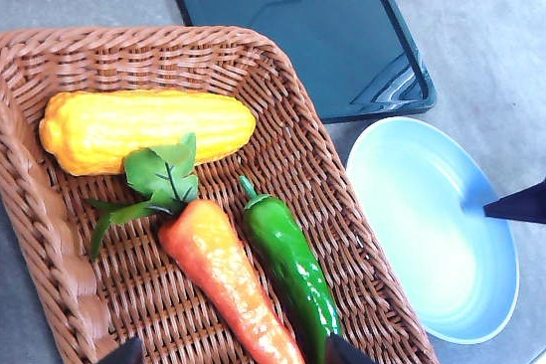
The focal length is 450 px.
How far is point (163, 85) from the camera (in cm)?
29.0
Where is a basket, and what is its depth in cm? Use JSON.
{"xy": [131, 293], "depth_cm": 25.7}
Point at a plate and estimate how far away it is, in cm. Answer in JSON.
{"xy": [423, 191], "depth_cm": 43.0}
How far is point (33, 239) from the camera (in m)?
0.193
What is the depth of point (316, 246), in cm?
30.3
